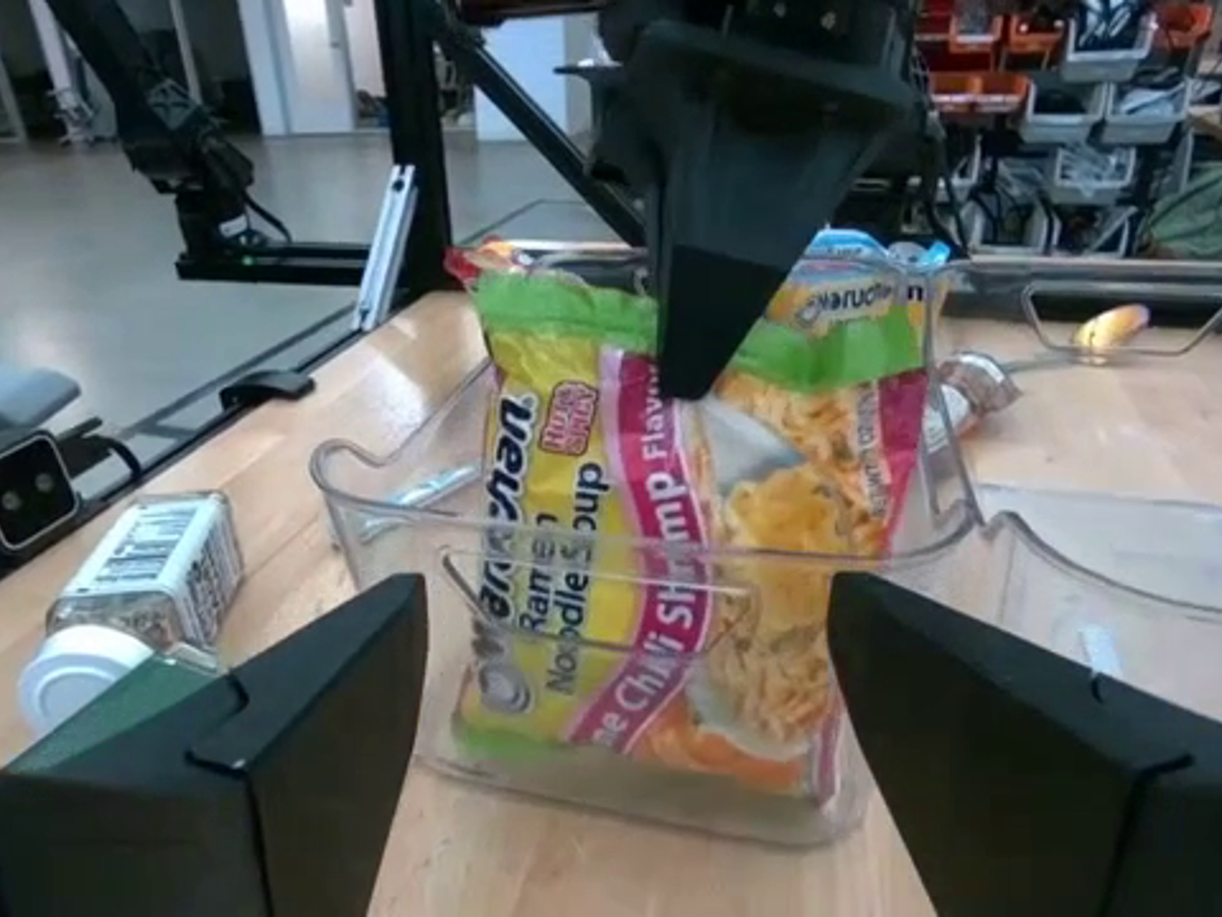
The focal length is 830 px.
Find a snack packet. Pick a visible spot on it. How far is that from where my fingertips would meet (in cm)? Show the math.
Where the fingertips would meet: at (625, 605), depth: about 10.9 cm
Snack packet: at (653, 658), depth: about 20.1 cm
Ahead = object depth - fingertip depth = 20.1 - 10.9 = 9.2 cm
Right of the fingertips: about 1.6 cm
Down from the fingertips: about 2.9 cm
Total distance = sqrt(ahead^2 + right^2 + down^2) = sqrt(9.2^2 + 1.6^2 + 2.9^2) = 9.8 cm
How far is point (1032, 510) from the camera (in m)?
0.375
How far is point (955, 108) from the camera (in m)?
1.906
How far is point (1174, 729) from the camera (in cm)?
6.3
